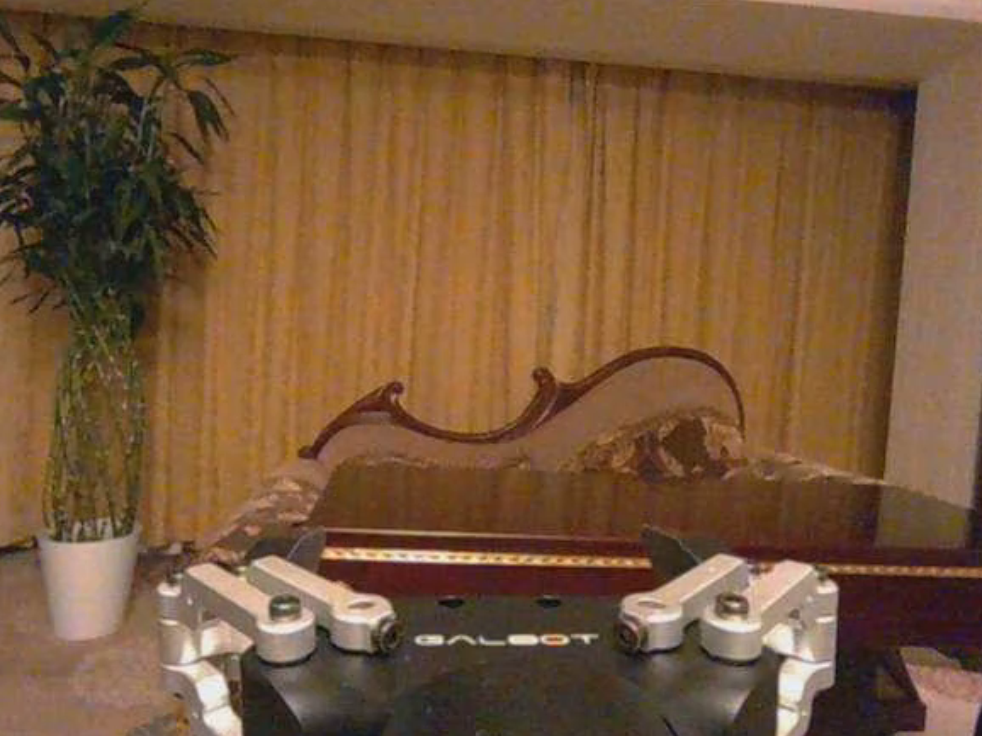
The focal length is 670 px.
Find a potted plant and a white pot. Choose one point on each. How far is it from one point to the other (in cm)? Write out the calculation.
Potted plant: pixel (92, 196), depth ≈ 213.8 cm
White pot: pixel (87, 575), depth ≈ 221.8 cm
Difference in the image plane ≈ 124.7 cm
Depth difference = 221.8 − 213.8 = 8.0 cm
Distance = √(difference in the image plane² + depth difference²) = √(124.7² + 8.0²) = 125.0 cm
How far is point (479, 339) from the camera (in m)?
3.06
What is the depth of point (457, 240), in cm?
301.0
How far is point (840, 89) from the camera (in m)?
3.13
